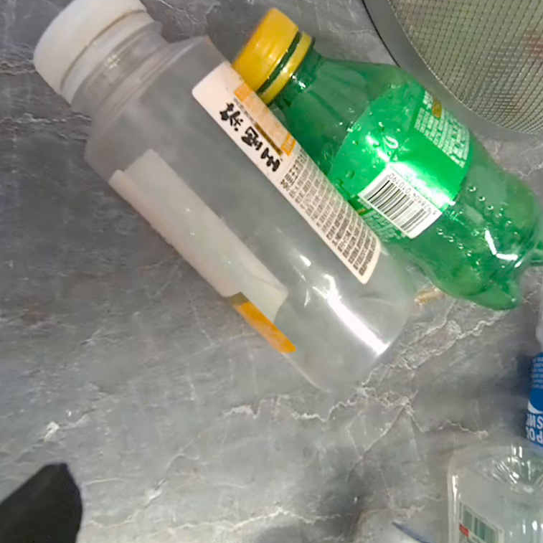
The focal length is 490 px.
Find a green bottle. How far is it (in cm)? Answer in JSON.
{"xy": [415, 168], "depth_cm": 18.7}
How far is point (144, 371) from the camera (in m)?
0.187
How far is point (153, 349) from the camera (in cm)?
19.0
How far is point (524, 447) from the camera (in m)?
0.255
